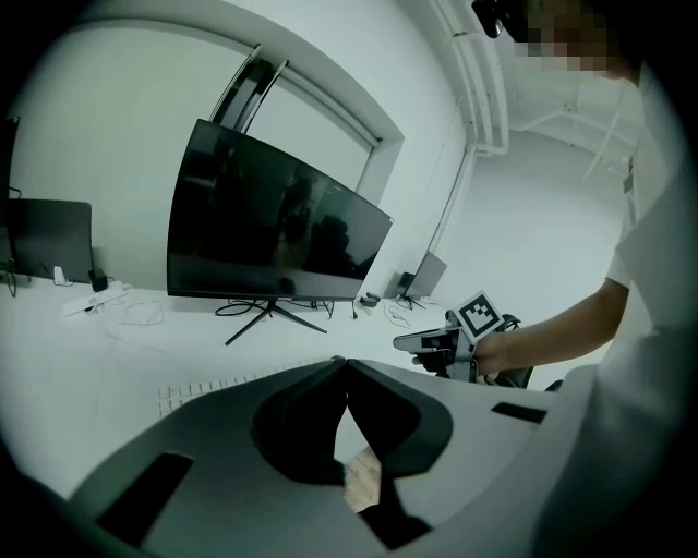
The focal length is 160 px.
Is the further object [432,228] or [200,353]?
[432,228]

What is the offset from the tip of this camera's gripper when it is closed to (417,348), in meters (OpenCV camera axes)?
(0.113, 0.064, 0.146)

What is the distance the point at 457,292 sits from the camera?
64.95 inches

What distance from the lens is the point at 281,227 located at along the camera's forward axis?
360mm

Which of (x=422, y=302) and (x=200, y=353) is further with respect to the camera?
(x=422, y=302)

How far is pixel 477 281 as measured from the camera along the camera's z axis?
59.43 inches

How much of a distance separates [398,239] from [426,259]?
24.6cm

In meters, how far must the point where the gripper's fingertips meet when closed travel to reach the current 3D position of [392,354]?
0.558

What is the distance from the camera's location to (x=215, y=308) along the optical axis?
427 mm

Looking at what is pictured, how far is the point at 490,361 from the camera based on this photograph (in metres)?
0.207

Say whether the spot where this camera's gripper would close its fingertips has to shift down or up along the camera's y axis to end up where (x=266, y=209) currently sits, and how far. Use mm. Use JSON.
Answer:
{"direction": "up", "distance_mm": 202}

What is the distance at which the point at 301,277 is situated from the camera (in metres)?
0.466

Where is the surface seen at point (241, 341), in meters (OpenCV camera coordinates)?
(-0.270, 0.162, 0.375)

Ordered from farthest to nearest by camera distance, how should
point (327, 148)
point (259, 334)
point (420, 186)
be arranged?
point (420, 186) → point (327, 148) → point (259, 334)

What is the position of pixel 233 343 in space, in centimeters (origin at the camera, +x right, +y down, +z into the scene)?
(-28.0, 16.3, 35.6)

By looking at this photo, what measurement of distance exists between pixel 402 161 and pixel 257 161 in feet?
2.881

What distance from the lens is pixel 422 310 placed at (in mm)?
1332

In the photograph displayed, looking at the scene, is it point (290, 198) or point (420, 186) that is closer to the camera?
point (290, 198)

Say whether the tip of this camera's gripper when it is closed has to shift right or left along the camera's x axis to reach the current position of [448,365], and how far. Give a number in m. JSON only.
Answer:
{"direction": "right", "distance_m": 0.174}

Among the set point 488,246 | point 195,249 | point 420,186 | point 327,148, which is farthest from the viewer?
point 488,246

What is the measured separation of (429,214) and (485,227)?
0.802 meters

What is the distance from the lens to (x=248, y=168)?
25.4 centimetres

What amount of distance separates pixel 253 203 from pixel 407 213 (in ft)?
3.386

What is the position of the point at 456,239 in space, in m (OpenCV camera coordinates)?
(1.260, -0.458, 1.652)

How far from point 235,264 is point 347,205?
319 millimetres

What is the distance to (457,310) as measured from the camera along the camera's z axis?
0.229 metres

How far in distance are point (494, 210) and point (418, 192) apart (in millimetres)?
1141
